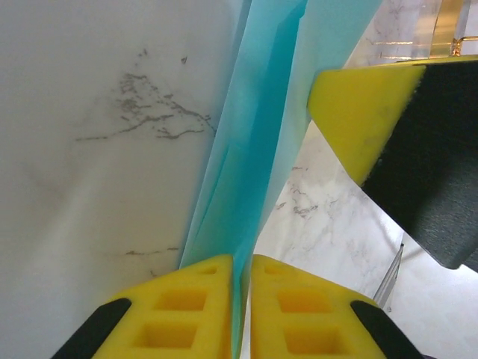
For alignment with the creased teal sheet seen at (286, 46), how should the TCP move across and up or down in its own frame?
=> right by 1.4 cm; up by 6.3 cm
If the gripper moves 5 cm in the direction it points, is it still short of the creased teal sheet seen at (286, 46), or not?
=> no
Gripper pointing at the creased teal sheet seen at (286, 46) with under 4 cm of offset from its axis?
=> no
